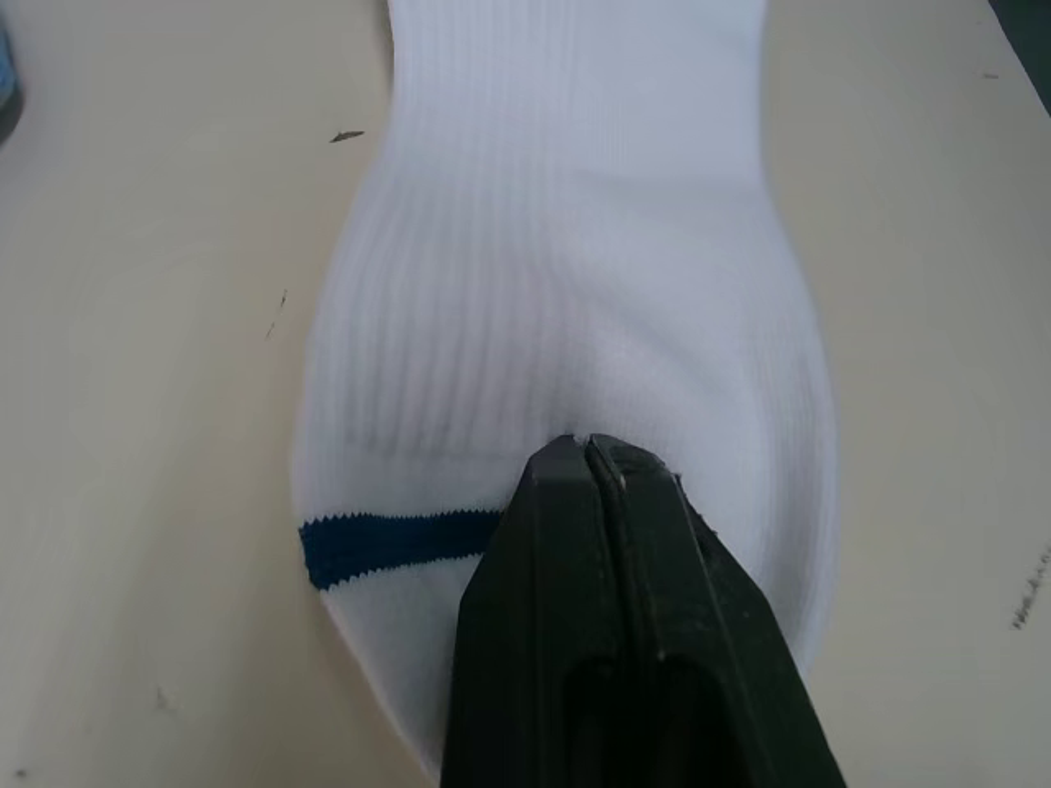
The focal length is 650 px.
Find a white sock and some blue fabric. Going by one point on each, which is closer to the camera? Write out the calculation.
White sock: at (564, 258), depth ≈ 10.7 cm
Blue fabric: at (348, 545), depth ≈ 8.4 cm
Depths: 8.4 < 10.7
Closer to the camera: blue fabric
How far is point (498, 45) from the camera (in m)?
0.129
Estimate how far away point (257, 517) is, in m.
0.098
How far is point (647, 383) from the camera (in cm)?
9.8
